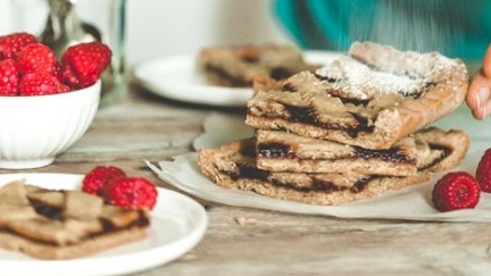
Need depth of the plate with tart slice @ (223, 73) from the camera. (in metres)
1.42
Estimate how far from the lens the glass jar @ (76, 13) is. (in metres)
1.35
What is the distance between the camera and the white plate @ (196, 84) in metres?
1.40
What's the range from the camera to the spot at pixel (384, 119) in metres?
1.13
